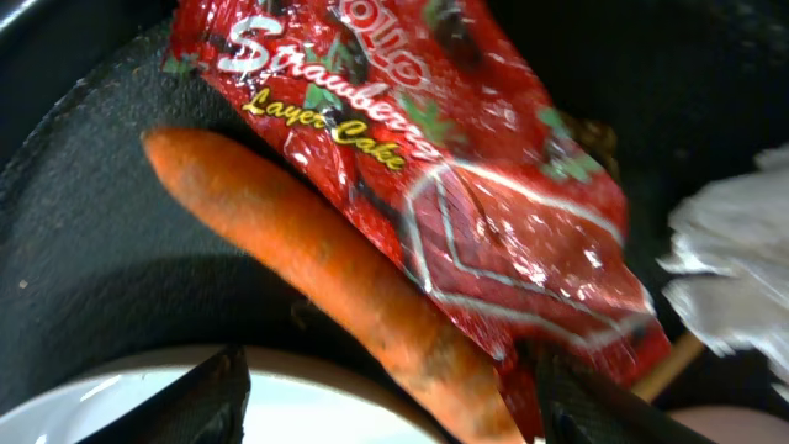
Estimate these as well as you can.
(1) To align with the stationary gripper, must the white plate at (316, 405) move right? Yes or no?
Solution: Yes.
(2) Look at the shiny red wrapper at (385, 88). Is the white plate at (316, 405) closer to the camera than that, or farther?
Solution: farther
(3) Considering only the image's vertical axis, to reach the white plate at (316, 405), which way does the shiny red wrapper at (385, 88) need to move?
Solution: down
